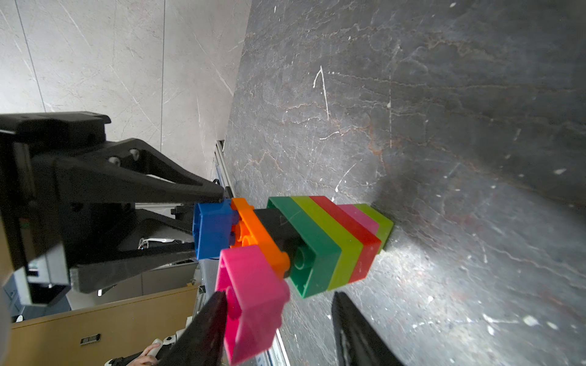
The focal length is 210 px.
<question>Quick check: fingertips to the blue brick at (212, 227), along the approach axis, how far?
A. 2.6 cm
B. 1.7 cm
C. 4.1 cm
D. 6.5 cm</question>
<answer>C</answer>
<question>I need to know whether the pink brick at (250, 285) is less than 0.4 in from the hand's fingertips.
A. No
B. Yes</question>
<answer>A</answer>
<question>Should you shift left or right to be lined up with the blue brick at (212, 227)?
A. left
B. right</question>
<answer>A</answer>
